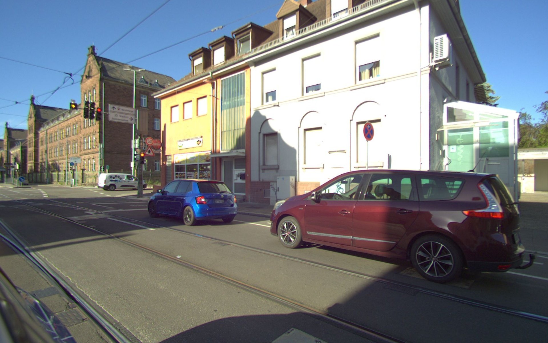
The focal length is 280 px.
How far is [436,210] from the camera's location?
3970 mm

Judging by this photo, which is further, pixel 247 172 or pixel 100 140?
pixel 100 140

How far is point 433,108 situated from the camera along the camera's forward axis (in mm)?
10195

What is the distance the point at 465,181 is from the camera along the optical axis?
3927 mm

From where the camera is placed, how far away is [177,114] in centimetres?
2043

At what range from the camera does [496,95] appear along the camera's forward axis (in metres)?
28.4

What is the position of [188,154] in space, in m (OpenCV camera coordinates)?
(-5.58, -1.05, 19.56)

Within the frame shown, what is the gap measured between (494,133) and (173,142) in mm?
18480

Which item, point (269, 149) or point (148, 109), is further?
point (148, 109)

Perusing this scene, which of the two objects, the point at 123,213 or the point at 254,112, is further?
the point at 254,112

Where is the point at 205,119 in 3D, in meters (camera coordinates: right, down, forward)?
(-4.06, -3.18, 18.13)

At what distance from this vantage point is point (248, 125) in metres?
15.6

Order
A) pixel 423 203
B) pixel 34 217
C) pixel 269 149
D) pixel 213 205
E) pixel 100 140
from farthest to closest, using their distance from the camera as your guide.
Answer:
pixel 100 140 > pixel 269 149 > pixel 34 217 > pixel 213 205 > pixel 423 203

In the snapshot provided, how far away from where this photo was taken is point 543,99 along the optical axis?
98.2 feet

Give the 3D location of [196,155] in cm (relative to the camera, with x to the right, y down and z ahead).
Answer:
(-484, -97, 1889)

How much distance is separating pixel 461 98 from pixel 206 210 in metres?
10.4

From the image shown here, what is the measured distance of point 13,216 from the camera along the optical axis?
403 inches

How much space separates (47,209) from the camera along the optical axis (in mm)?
12469

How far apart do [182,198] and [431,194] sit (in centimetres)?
687

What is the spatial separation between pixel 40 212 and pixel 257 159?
9498mm

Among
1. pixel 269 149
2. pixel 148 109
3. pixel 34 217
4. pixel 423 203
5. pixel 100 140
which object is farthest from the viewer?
pixel 148 109

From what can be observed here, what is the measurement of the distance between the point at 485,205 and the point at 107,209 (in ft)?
43.7

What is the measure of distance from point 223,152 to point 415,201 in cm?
1260
